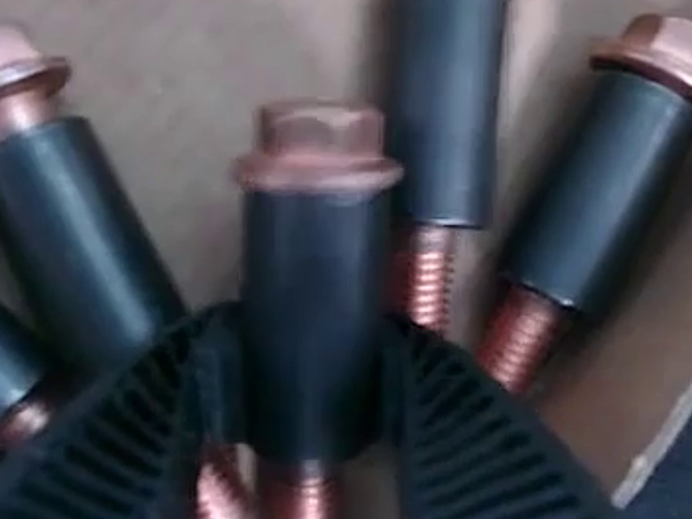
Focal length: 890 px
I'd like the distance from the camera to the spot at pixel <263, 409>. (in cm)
Estimated at 11.8 cm.
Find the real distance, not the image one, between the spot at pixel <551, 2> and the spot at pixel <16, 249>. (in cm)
Around 9.5 cm, point to point.
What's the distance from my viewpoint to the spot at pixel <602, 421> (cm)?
It's about 12.7 cm away.
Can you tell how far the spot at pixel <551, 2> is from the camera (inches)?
Its depth is about 5.9 in.
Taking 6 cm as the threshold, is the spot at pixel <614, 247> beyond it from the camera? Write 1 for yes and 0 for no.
1
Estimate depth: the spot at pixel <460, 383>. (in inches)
4.3 in, roughly.
